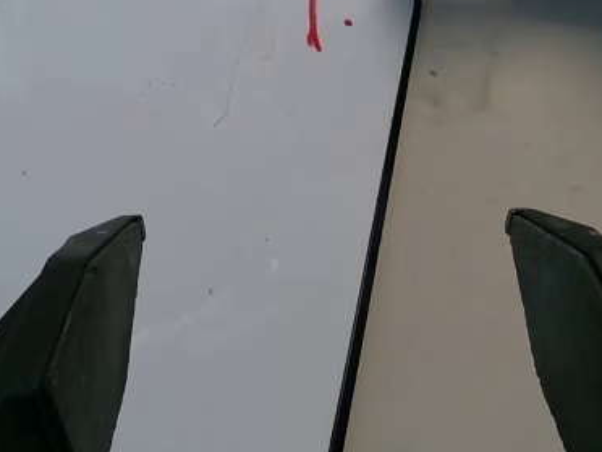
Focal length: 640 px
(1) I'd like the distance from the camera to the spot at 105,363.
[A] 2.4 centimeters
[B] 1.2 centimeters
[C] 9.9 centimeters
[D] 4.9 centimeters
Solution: C
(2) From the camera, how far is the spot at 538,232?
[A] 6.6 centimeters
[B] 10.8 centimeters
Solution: B
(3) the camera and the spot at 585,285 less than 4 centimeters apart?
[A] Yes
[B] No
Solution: B
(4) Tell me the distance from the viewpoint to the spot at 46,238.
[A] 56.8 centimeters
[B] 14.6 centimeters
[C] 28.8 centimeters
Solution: B
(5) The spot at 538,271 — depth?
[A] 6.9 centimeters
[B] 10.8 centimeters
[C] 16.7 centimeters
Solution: B
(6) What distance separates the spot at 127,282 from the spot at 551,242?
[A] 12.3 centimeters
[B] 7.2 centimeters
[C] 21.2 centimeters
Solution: B
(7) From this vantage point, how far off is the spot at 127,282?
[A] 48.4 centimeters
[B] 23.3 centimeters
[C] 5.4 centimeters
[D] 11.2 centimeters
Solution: D
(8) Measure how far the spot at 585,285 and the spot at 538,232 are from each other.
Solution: 1.7 centimeters
